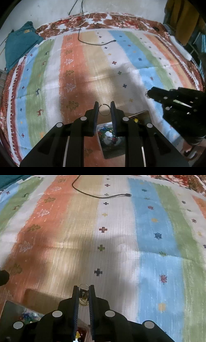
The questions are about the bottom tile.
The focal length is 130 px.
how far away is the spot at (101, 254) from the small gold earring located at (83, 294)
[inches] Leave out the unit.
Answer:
6
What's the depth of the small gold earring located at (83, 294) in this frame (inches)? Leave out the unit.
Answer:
5
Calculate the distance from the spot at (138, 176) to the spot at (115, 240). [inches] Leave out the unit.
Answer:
16
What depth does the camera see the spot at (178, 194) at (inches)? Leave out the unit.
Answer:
17
